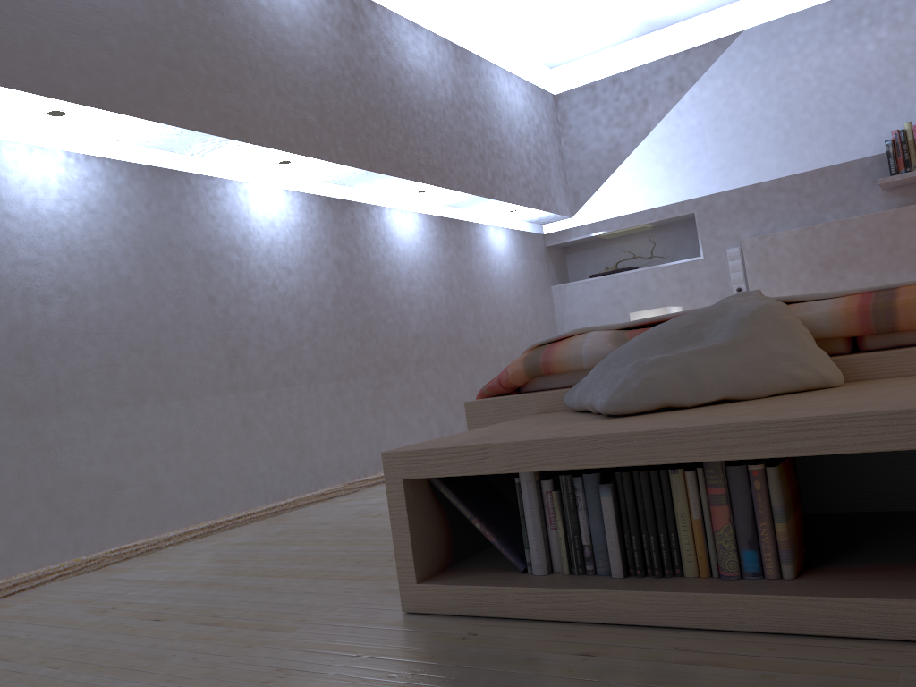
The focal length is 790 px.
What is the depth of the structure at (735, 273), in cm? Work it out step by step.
Opposite edges: (734, 247), (740, 292)
True span ≈ 26.8 cm
Apparent span = √((740 − 734)² + (292 − 247)²) = 45 px
Depth = focal length × true span ÷ apparent span = 790 × 26.8 ÷ 45 = 470.5 cm
